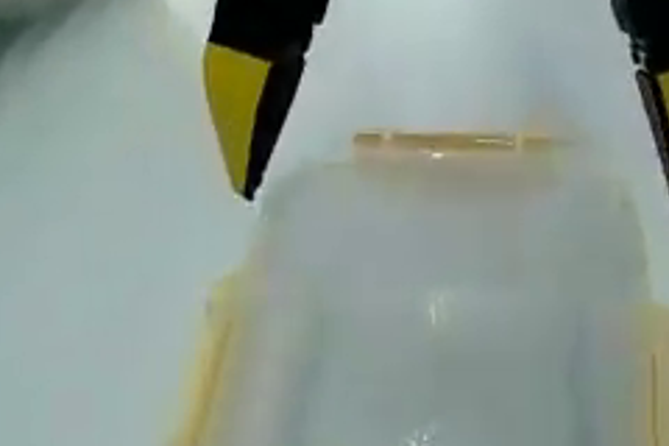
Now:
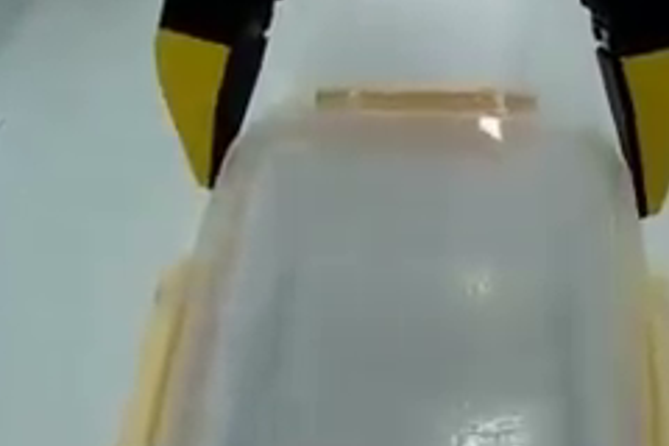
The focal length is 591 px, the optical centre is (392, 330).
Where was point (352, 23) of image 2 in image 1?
[85, 201]
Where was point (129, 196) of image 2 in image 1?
out of view
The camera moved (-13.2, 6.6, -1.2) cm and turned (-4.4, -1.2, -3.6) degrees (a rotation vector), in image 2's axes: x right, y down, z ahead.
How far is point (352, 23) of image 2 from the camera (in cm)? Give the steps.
In image 1: (85, 201)
Lens distortion: too large to triangulate
Depth by eye ≈ 29.1 cm
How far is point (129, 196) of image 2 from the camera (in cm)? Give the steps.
In image 1: out of view, so can't triangulate
Depth by eye ≈ 24.4 cm
